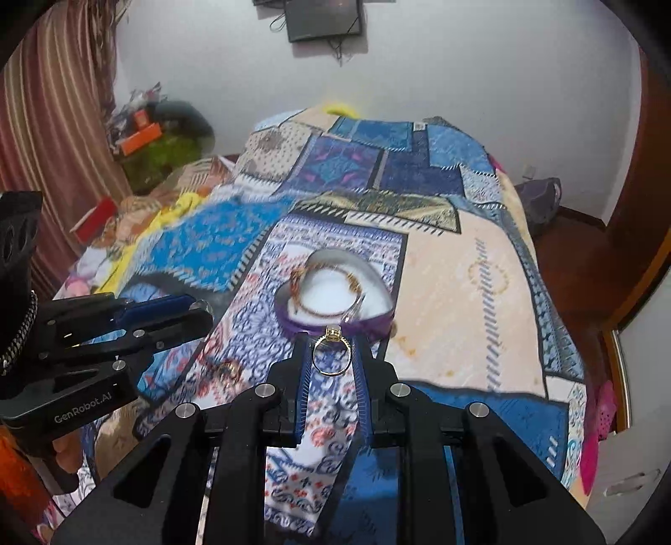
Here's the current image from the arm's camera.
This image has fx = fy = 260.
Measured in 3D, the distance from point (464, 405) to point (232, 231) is 36.0 cm.
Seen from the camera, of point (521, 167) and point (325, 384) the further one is point (521, 167).
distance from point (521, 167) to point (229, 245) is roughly 166.5 cm
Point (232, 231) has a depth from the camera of 36.4 cm.
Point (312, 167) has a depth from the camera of 58.5 cm.
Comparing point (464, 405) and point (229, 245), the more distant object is point (229, 245).
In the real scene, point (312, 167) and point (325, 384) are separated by 53.1 cm, point to point.
